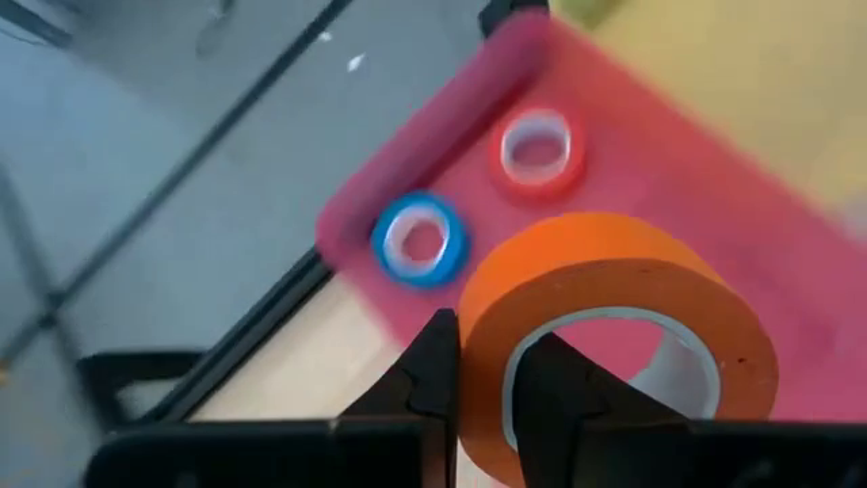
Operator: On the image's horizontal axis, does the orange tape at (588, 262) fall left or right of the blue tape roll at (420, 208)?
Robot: Right
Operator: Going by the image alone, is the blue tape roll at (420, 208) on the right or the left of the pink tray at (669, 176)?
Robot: Left
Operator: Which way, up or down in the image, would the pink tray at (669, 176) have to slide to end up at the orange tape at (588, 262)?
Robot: Down
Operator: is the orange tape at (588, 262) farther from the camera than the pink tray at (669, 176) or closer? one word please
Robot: Closer
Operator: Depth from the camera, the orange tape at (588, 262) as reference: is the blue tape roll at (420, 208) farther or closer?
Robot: Farther
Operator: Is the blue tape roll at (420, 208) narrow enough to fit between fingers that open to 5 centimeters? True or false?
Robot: False
